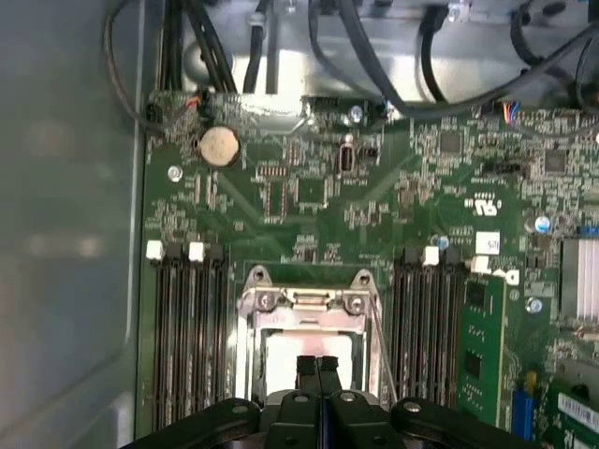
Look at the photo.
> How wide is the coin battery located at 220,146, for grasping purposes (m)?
0.02 m
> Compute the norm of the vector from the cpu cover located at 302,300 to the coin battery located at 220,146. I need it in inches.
4 in
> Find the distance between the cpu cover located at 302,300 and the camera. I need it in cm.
19 cm
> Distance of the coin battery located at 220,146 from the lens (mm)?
190 mm
